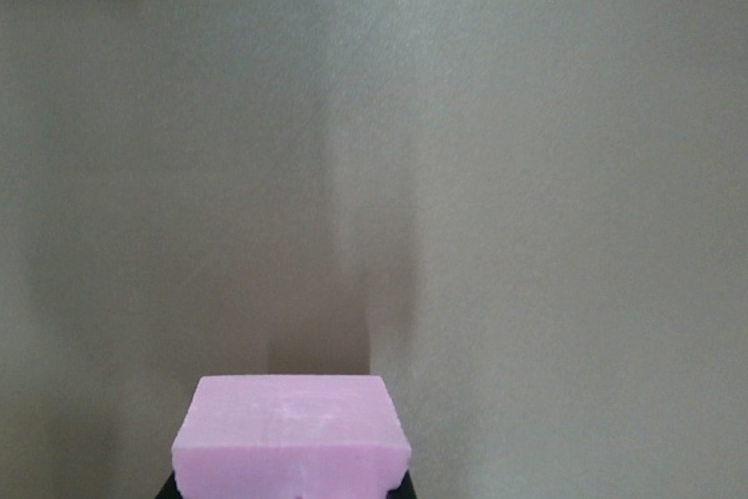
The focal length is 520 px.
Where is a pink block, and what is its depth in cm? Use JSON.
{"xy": [290, 460], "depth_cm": 12.6}
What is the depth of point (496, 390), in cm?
20.2
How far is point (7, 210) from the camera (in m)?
0.19
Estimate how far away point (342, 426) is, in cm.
13.6
